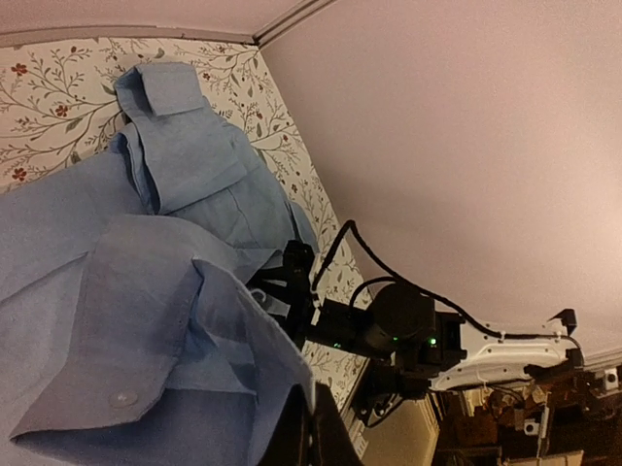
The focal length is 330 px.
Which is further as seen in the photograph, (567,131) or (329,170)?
(329,170)

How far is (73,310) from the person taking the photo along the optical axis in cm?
25.3

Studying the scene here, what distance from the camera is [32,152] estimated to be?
0.808ft

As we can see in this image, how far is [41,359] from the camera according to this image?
213 millimetres

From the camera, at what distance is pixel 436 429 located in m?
0.934

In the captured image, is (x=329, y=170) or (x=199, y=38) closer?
(x=199, y=38)

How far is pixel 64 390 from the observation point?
0.694 ft

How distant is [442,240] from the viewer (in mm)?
677

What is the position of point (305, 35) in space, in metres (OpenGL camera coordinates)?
(-0.006, 0.423, -0.641)

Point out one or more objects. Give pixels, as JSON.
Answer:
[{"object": "cuff", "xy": [146, 349]}]

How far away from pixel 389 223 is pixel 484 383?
39.3cm

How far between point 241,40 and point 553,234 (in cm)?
76.0

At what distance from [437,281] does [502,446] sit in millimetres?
3854

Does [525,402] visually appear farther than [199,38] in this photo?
Yes

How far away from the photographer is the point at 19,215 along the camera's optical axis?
0.748ft

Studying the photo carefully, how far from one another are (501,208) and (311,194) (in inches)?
15.31

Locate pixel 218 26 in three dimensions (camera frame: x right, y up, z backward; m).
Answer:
(-0.172, 0.386, -0.536)

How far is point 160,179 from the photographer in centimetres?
34.5
